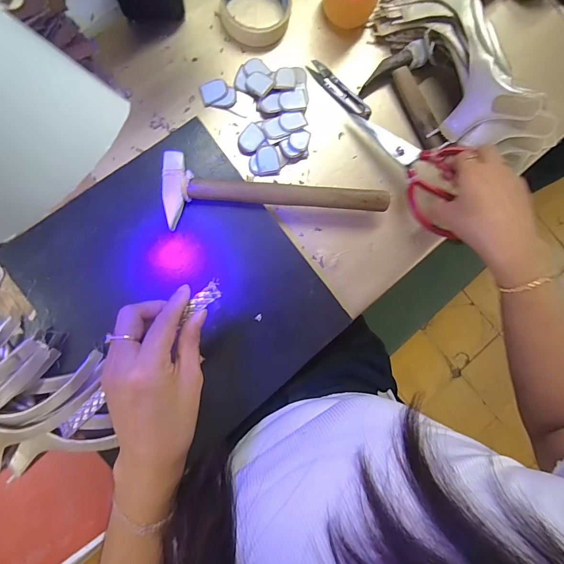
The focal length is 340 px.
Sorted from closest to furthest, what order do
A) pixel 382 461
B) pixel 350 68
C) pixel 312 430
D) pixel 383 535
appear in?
pixel 383 535
pixel 382 461
pixel 312 430
pixel 350 68

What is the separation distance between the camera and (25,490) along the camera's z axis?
14.79 inches

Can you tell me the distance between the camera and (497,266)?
32.7 centimetres

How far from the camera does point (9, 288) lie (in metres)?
0.351

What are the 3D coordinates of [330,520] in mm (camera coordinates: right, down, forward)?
(28, 138, 209)

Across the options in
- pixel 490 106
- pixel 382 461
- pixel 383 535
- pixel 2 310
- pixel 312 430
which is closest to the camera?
pixel 383 535

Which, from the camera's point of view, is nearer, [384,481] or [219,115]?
[384,481]

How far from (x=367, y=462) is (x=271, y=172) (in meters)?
0.316

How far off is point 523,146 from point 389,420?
388 mm

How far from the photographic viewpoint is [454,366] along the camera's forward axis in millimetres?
1214

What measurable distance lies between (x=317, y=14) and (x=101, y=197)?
350 mm

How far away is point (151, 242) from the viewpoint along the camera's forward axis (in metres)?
0.379

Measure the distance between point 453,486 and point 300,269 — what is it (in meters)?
0.246

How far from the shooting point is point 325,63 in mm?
429

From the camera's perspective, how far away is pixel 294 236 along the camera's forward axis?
418mm

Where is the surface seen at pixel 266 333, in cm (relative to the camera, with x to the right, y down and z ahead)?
(-1.8, 5.7, 39.0)

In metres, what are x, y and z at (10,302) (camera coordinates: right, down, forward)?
(-0.286, 0.021, 0.350)

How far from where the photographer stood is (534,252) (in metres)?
0.308

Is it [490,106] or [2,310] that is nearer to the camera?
[2,310]

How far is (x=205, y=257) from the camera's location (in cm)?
38.4

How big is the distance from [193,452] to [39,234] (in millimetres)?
281

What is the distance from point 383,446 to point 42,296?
0.357m

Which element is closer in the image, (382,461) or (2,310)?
(382,461)
